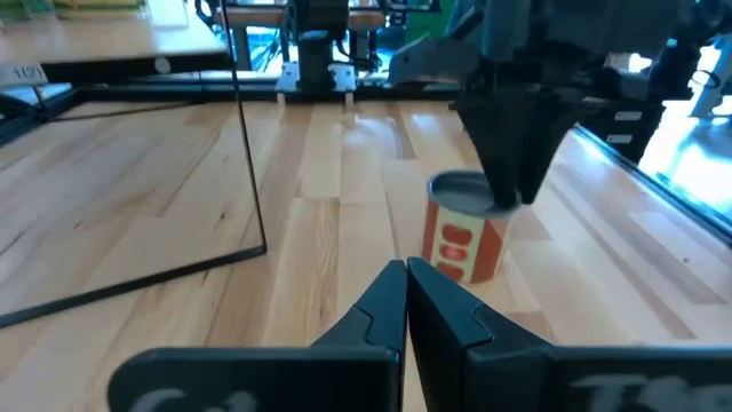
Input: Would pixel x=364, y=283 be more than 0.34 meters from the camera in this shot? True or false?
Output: false
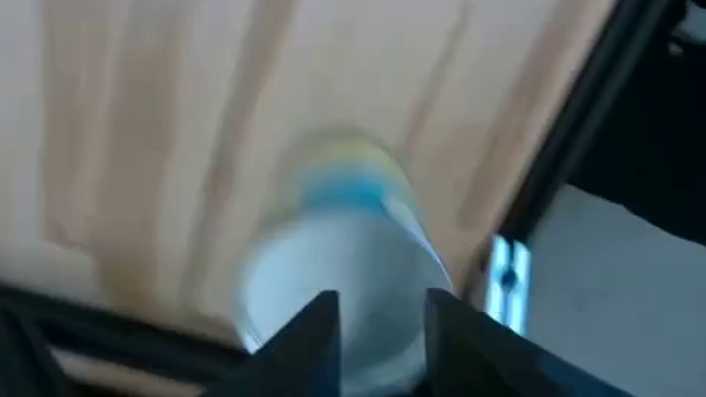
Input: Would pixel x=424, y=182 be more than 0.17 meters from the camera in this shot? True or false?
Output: true
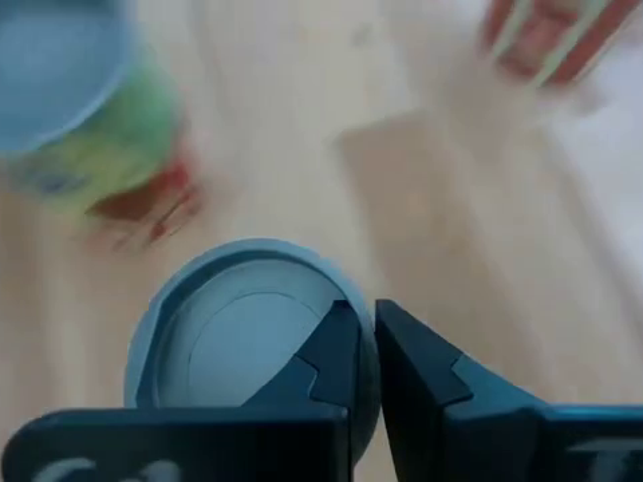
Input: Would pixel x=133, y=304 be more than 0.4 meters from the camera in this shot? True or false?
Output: false
